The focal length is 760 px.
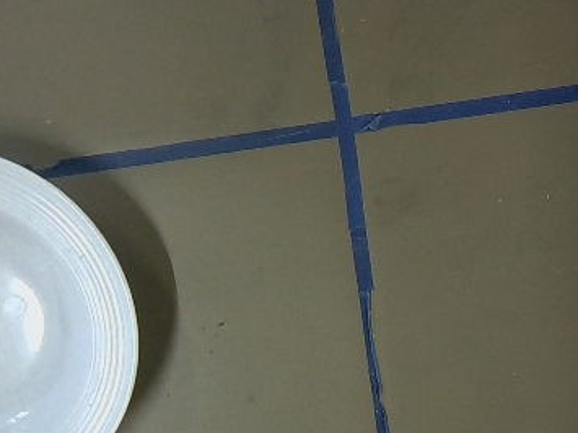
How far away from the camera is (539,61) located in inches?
17.85

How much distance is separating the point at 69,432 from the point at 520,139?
13.01 inches

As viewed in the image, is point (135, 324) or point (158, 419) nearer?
point (135, 324)

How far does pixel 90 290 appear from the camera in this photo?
46.2cm

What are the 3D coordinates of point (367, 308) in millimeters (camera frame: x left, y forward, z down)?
(-49, 476, 58)

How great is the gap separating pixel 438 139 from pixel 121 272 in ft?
0.68

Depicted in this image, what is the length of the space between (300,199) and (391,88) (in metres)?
0.09

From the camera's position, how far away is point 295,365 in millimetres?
483

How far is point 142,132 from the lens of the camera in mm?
477

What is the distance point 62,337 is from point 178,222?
0.10 m

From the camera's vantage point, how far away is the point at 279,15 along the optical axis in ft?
1.52

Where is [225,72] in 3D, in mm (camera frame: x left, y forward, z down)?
(38, 470, -87)

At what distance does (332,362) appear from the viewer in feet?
1.58

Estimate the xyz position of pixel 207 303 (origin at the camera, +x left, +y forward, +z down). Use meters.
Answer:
(0.051, 0.484, 0.055)

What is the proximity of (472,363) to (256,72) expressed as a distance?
0.745 feet

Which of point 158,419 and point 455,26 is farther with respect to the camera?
point 158,419

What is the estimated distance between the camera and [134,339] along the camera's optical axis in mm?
460

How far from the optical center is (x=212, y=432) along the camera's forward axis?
49.1cm

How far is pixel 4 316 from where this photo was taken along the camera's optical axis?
0.49 metres

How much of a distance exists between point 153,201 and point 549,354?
268mm
